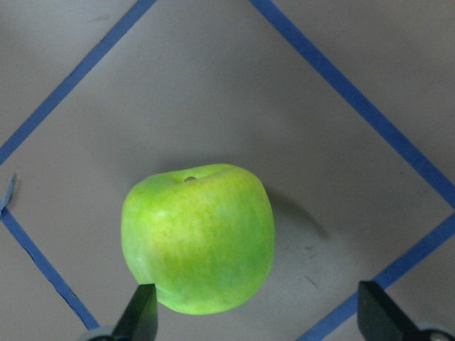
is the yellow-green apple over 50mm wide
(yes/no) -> Yes.
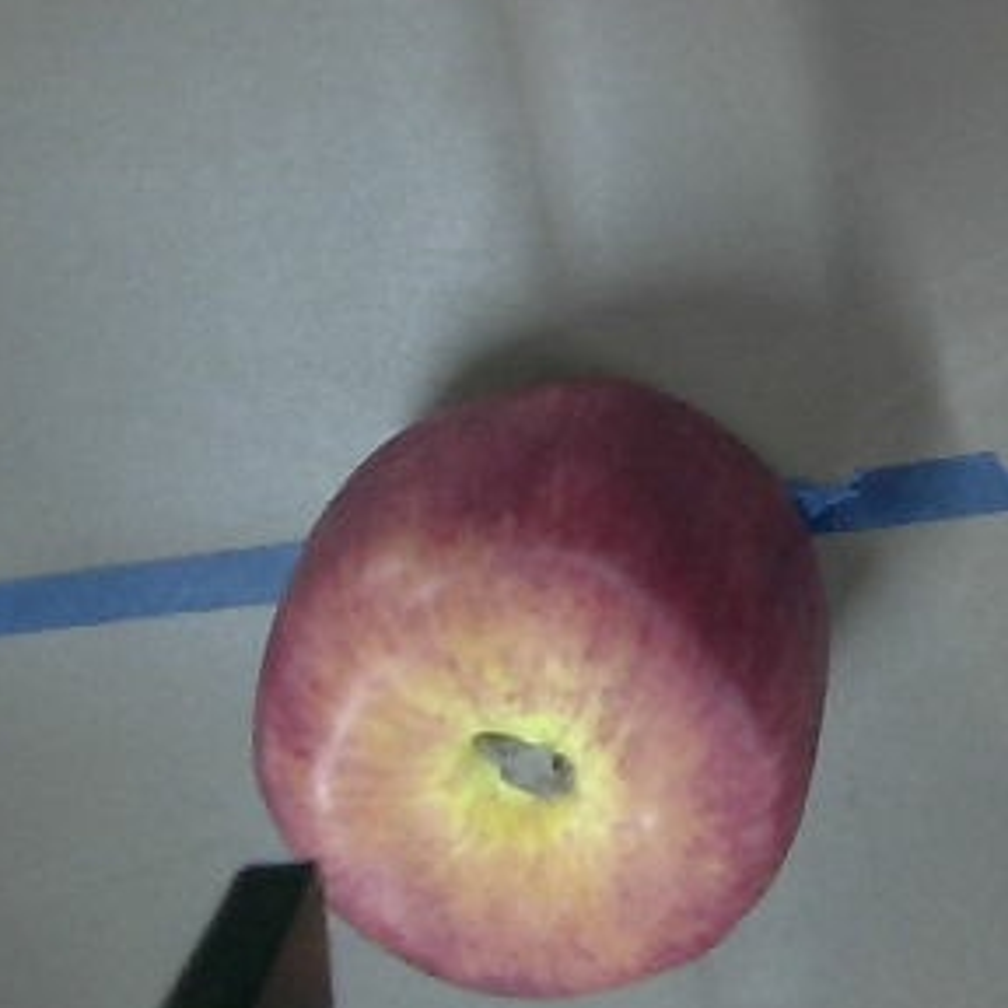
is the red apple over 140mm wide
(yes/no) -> No.
